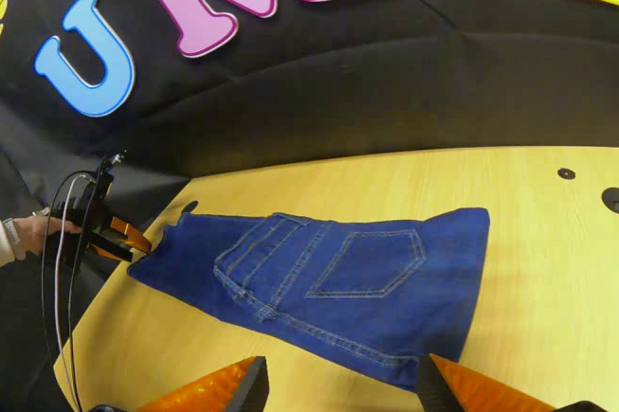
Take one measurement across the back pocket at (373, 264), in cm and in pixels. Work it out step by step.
True size ≈ 11.3 cm
Endpoints: (327, 267), (423, 262)
Size in the image = √((423 - 327)² + (267 - 262)²) = 96 px
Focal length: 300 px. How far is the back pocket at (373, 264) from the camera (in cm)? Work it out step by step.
Distance = focal length × true size / size in the image = 300 × 11.3 / 96 = 35.3 cm
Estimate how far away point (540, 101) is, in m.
0.32
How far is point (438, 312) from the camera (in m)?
0.27
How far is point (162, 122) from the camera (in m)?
0.56
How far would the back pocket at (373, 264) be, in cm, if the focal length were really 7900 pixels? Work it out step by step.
Distance = focal length × true size / size in the image = 7900 × 11.3 / 96 = 929.9 cm
